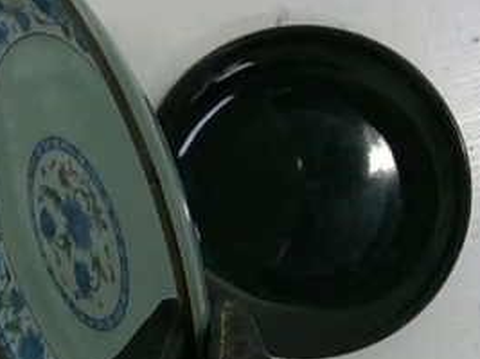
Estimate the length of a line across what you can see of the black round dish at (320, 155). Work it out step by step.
Physical span ~ 14.5 cm
Edge pixels: (279, 29), (375, 339)
Apparent span = sqrt((375 - 279)**2 + (339 - 29)**2) = 325 px
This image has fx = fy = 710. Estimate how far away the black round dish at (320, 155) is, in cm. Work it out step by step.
Distance from the camera = focal length * physical span / apparent span = 710 * 14.5 / 325 = 31.7 cm
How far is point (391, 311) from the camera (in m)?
0.313
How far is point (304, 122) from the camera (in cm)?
31.9
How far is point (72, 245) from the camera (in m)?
0.196
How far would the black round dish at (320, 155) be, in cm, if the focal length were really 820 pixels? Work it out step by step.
Distance from the camera = focal length * physical span / apparent span = 820 * 14.5 / 325 = 36.6 cm
